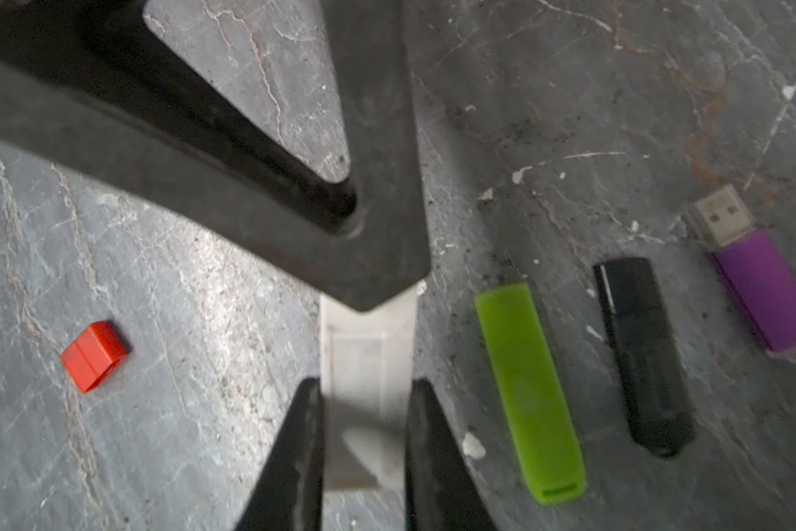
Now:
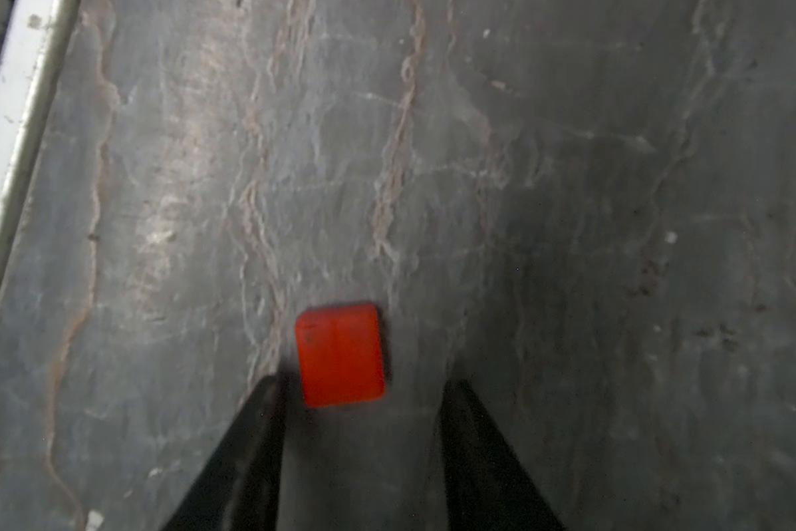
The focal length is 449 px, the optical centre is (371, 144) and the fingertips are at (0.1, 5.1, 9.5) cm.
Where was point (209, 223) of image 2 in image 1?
[14, 340]
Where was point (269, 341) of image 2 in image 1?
[67, 379]
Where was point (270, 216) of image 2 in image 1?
[39, 315]
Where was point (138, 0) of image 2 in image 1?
out of view
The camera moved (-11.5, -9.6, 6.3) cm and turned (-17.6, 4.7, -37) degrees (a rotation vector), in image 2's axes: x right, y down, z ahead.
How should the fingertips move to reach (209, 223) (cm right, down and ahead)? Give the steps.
In image 1: (14, 340)
Lens distortion: small
With the camera's turn undone = (14, 340) rotated by (17.6, -4.7, 37) degrees = (-53, -68)
Shift in y = -68 - 223 = -291 px
Pixels from centre = -68 - 144 = -212 px
Depth = (focal length · move down - pixels from centre · move ahead) / shift = (449 · (-9.6) - (-212) · 6.3) / (-291) = (-4310.4 - (-1335.6)) / (-291) = -2974.8 / (-291) = 10.2 cm
Right of the camera = (x - centre x) · depth / focal length = (209 - 371) · 10.2 / 449 = -3.7 cm
Down from the camera = (y - centre y) · depth / focal length = (223 - 144) · 10.2 / 449 = 1.8 cm
Offset = (right, down, depth) - fingertips = (-3.7, 1.8, 10.2) - (0.1, 5.1, 9.5) = (-3.8, -3.3, 0.7) cm
Is that point where the fingertips would close? no
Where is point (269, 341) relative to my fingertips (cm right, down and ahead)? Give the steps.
In image 1: (67, 379)
Lens distortion: small
With the camera's turn undone = (67, 379) rotated by (17.6, -4.7, 37) degrees = (-16, 3)
Shift in y = 3 - 341 = -338 px
Pixels from centre = 3 - 144 = -141 px
Depth = (focal length · move down - pixels from centre · move ahead) / shift = (449 · (-9.6) - (-141) · 6.3) / (-338) = (-4310.4 - (-888.3)) / (-338) = -3422.1 / (-338) = 10.1 cm
Right of the camera ≈ -2.3 cm
Down from the camera ≈ 4.1 cm
Offset = (right, down, depth) - fingertips = (-2.3, 4.1, 10.1) - (0.1, 5.1, 9.5) = (-2.4, -1.0, 0.6) cm
Is that point where the fingertips would close? maybe
